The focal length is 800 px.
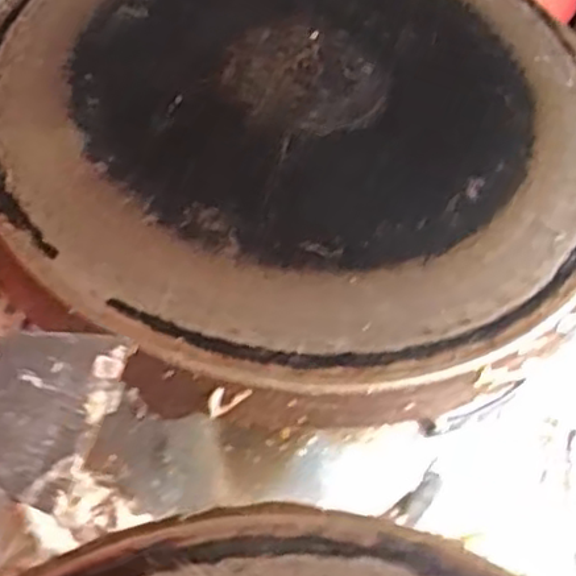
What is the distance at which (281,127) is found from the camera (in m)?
0.66

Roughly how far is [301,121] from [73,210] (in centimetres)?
19.8

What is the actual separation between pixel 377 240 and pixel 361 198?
0.04 m

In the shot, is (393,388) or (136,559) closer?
(136,559)

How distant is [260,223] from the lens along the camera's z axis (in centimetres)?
60.8

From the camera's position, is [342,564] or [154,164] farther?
[154,164]

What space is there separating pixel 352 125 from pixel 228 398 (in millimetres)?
251

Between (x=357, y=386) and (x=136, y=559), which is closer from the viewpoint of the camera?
(x=136, y=559)

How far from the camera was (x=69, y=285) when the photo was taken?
57.1cm

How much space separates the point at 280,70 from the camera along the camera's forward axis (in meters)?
0.68

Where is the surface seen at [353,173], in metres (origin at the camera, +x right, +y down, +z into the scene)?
(0.053, -0.093, 0.637)

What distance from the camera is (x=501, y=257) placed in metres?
0.61

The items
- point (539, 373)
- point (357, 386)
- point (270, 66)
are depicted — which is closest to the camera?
point (357, 386)

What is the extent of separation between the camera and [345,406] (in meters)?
0.56

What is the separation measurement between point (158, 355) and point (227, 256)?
0.09 metres

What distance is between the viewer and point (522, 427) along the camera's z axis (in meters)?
1.22

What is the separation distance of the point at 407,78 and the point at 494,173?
0.12m

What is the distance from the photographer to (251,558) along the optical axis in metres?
0.49

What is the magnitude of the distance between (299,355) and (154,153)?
8.04 inches

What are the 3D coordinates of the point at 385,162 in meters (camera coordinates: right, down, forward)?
(0.080, -0.103, 0.644)

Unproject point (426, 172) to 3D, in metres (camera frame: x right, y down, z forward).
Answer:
(0.112, -0.094, 0.640)

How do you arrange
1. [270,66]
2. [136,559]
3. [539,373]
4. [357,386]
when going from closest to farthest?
[136,559] < [357,386] < [270,66] < [539,373]

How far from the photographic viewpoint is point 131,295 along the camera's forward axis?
56.5 centimetres
